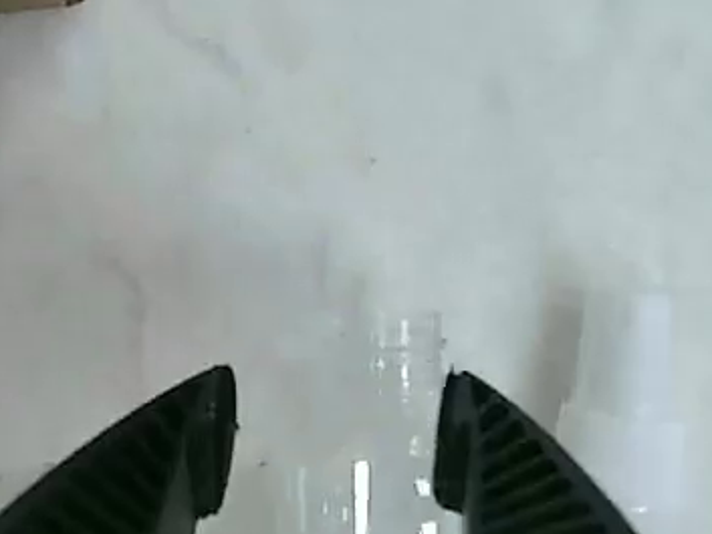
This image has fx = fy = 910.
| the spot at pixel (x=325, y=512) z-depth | 0.18 metres. |
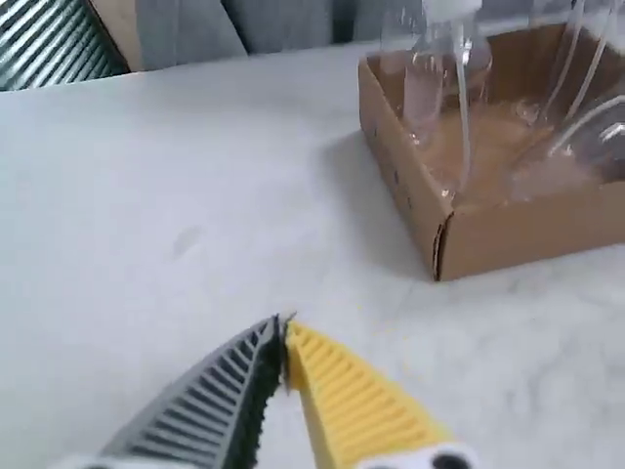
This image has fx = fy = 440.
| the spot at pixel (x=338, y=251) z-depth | 0.31 metres. |
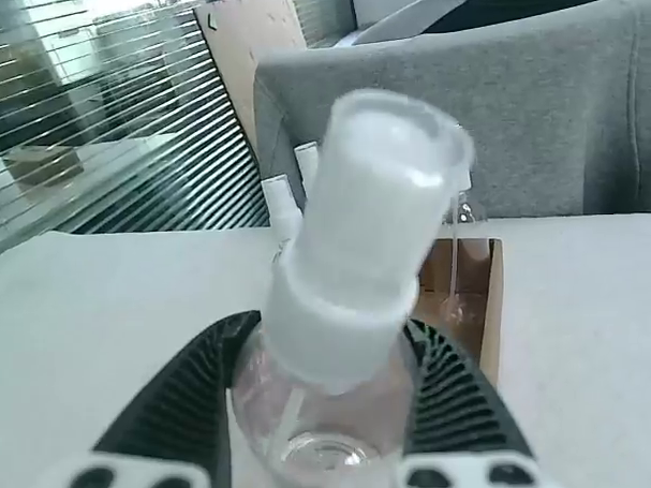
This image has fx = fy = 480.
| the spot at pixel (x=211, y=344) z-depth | 0.11 metres. |
